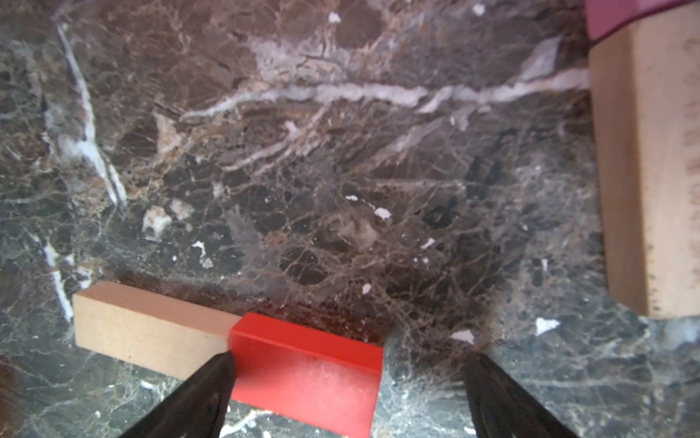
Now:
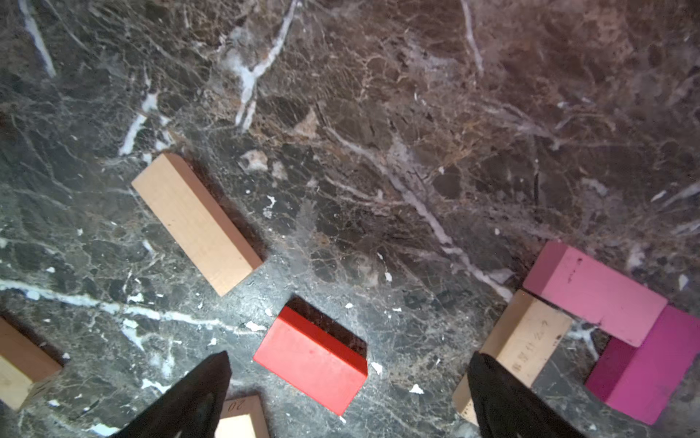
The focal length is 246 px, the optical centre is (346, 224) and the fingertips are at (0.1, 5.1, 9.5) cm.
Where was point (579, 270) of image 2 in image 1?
out of view
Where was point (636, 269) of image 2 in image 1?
out of view
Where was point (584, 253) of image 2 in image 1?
out of view
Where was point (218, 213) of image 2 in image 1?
[164, 305]
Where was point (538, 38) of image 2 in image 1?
out of view
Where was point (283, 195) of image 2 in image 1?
[204, 230]
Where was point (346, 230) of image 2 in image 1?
[291, 204]
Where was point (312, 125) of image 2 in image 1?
[169, 130]
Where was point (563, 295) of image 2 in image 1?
out of view
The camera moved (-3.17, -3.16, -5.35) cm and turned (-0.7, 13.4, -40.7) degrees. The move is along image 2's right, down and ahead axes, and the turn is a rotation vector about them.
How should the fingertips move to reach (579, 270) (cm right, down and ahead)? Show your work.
In image 1: out of view, so can't triangulate
Depth ≈ 12.7 cm
Right of the camera ≈ 12.1 cm
Down from the camera ≈ 2.2 cm
From the fingertips = (right, down, depth) − fingertips = (12.1, 2.2, 12.7) − (0.1, 5.1, 9.5) = (12.0, -2.9, 3.2) cm
Between the fingers? no
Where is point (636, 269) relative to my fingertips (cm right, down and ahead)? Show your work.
In image 1: out of view, so can't triangulate
Depth ≈ 14.1 cm
Right of the camera ≈ 16.7 cm
Down from the camera ≈ 2.4 cm
From the fingertips = (right, down, depth) − fingertips = (16.7, 2.4, 14.1) − (0.1, 5.1, 9.5) = (16.6, -2.7, 4.6) cm
Between the fingers? no
